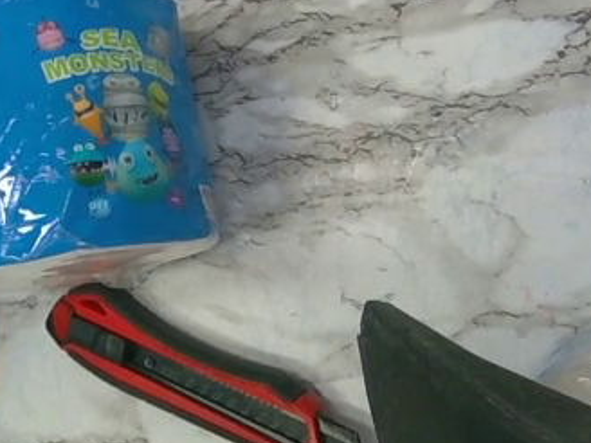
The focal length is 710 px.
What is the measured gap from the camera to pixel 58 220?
0.721ft

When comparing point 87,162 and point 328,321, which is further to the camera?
point 328,321

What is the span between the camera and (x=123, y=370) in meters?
0.306

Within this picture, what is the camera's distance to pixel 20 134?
0.223 m

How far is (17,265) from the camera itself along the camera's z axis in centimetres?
22.3

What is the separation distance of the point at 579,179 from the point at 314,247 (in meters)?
0.099

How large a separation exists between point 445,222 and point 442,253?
0.45 inches

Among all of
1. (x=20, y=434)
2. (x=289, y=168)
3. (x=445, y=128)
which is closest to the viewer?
(x=445, y=128)

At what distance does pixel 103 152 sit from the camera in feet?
0.750

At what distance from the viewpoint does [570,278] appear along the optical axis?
255 millimetres

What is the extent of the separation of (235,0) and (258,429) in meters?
0.182

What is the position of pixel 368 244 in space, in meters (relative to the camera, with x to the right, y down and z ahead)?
(0.027, 0.009, 0.283)

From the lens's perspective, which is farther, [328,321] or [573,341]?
[328,321]

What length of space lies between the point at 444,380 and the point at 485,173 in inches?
6.91

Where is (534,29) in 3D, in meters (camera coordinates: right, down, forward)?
(0.082, -0.067, 0.262)

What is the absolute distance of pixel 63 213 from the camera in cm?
22.0

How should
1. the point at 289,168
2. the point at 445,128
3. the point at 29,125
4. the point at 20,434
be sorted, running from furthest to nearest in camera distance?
the point at 20,434 > the point at 289,168 > the point at 445,128 > the point at 29,125

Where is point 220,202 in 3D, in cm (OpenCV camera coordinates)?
(-3.3, -0.8, 30.9)

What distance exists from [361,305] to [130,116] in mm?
116

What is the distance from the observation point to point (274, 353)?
0.297 metres

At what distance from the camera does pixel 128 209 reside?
0.230m

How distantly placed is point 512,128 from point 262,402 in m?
0.139

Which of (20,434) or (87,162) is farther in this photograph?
(20,434)
